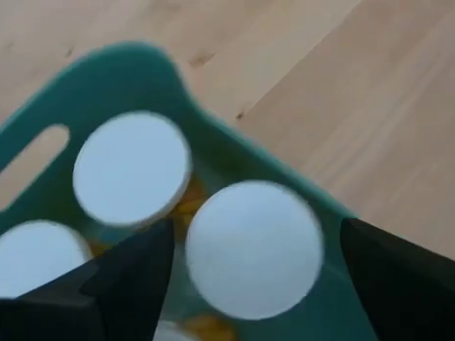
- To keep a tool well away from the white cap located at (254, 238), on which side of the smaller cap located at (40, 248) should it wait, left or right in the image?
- left
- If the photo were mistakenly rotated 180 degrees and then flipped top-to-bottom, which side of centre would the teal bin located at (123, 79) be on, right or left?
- right
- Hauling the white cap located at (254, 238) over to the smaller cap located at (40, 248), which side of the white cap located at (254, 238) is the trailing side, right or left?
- right
